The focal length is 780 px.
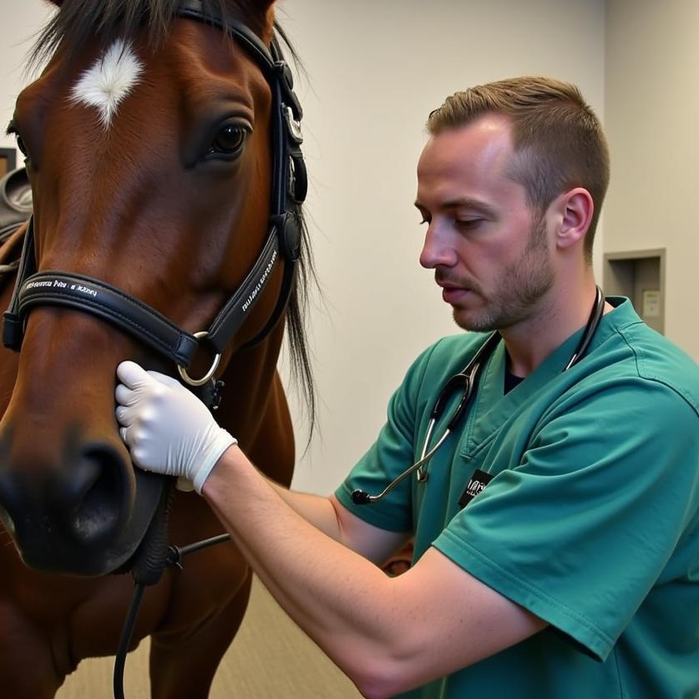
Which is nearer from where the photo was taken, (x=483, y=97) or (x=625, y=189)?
(x=483, y=97)

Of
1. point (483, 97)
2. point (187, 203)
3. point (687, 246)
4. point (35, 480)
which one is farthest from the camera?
point (687, 246)

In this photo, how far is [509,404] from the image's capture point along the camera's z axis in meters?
1.07

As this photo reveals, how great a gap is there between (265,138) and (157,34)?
21 centimetres

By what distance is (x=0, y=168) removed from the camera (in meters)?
6.49

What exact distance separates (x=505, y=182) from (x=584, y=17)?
4.55 m

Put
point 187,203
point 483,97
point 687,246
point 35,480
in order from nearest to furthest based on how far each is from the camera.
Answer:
point 35,480 → point 187,203 → point 483,97 → point 687,246

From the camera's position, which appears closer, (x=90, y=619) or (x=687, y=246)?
(x=90, y=619)

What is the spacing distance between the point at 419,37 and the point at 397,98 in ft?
1.32

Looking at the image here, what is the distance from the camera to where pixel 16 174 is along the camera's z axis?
2.02 meters

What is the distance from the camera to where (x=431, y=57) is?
15.2 feet

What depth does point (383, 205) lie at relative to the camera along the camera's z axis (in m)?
4.60

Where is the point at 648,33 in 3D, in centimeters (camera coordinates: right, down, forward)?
(174, -184, 453)

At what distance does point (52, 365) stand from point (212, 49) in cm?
45

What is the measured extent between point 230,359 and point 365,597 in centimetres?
42

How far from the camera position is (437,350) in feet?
4.46

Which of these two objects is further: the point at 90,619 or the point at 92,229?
the point at 90,619

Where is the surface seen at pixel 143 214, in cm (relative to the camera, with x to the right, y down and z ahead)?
(-22, -15, 84)

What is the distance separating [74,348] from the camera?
0.78 meters

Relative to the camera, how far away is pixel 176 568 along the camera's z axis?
1241mm

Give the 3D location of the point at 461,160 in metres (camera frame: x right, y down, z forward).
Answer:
(0.14, -0.24, 1.00)

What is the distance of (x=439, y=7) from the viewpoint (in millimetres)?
4655

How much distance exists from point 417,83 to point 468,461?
3.94 metres
